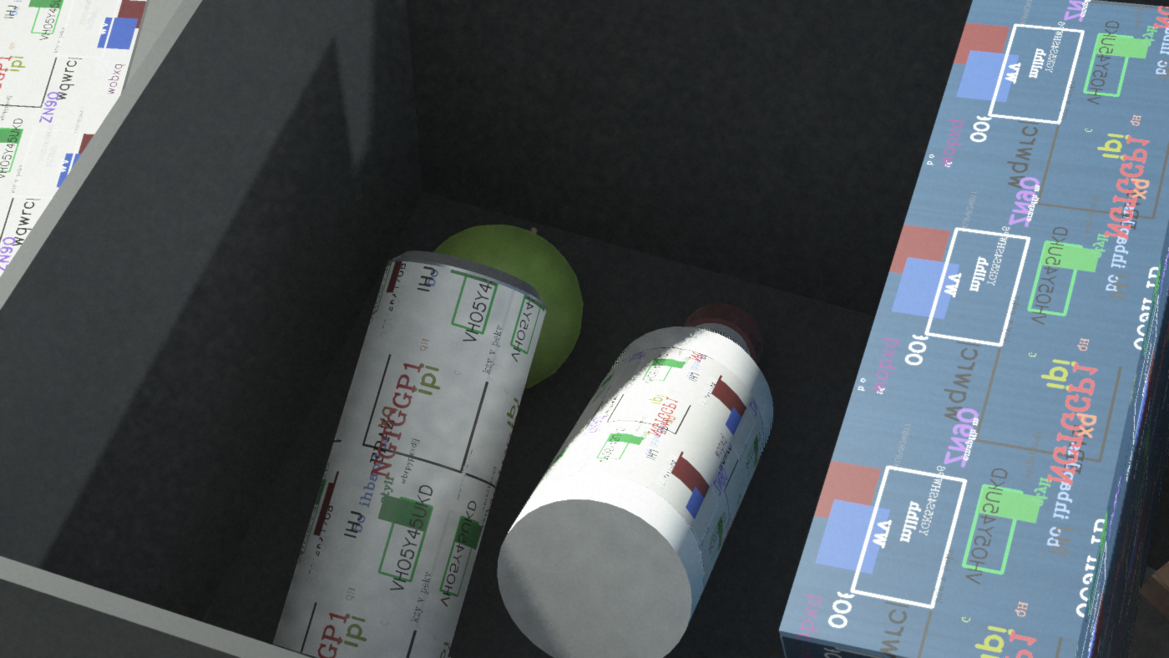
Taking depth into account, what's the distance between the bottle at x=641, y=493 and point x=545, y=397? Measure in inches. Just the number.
6.2

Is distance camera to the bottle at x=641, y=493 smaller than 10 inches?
no

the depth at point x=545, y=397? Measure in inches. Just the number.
27.7

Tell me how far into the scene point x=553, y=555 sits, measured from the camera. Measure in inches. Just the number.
21.9

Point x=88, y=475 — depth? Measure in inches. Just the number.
20.9

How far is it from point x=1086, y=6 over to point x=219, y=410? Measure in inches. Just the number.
11.3

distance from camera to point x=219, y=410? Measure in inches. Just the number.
24.1

